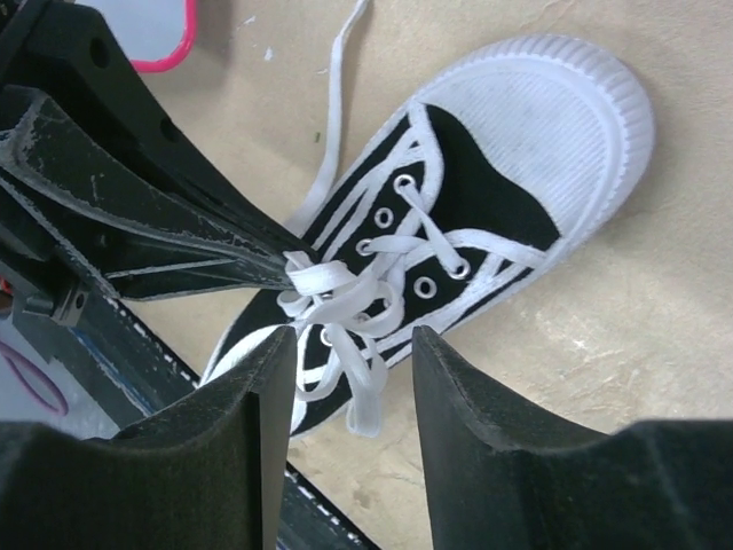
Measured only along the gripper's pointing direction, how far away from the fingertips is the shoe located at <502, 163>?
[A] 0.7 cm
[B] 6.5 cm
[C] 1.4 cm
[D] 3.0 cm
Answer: B
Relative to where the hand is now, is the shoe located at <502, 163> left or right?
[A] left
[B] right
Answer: B
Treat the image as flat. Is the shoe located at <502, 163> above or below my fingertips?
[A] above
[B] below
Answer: A
